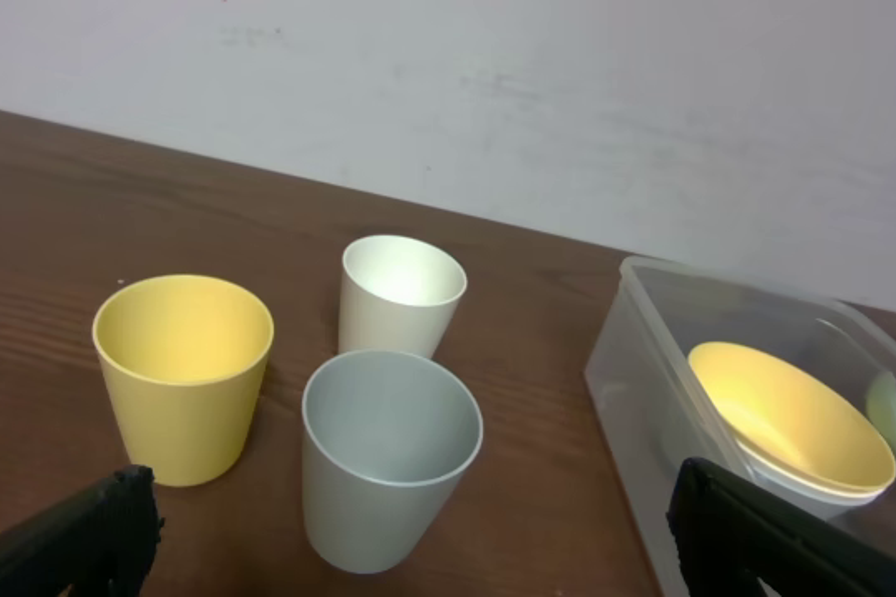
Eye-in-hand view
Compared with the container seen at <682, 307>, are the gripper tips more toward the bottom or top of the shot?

The gripper tips are closer to the bottom edge than the container seen at <682, 307>.

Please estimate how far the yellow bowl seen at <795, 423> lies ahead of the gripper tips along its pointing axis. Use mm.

About 212 mm along the axis.

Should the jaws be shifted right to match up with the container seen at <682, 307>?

Yes

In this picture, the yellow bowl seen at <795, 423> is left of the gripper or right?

Right, no doubt.

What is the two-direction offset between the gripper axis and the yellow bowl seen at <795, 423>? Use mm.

Shift 261 mm right and 158 mm down.

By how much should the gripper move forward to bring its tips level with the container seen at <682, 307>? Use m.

Estimated 0.267 m.

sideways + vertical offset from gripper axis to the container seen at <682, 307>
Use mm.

Go 197 mm right and 99 mm down.

